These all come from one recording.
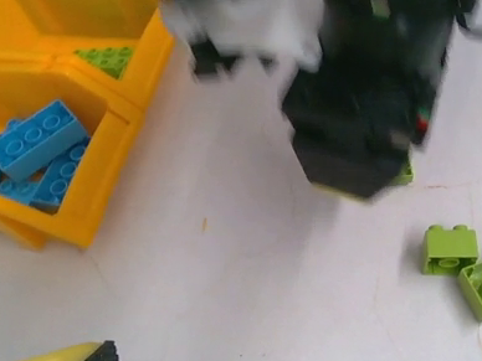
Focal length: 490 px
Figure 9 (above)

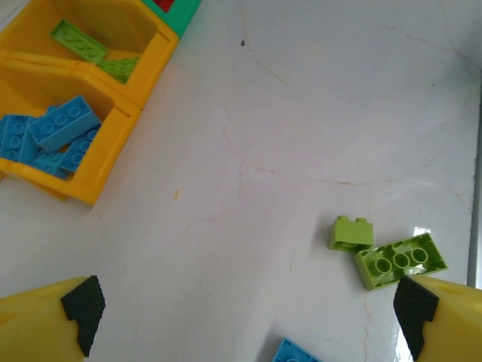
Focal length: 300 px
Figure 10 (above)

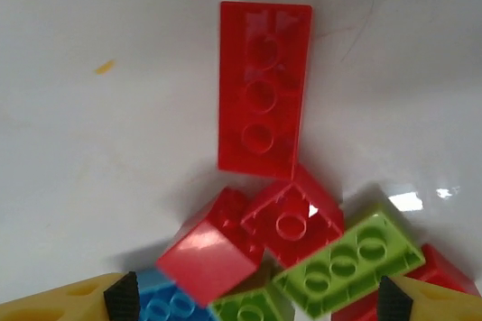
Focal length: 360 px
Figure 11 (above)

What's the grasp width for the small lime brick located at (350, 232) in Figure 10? The small lime brick located at (350, 232) in Figure 10 has a width of 3.4 centimetres.
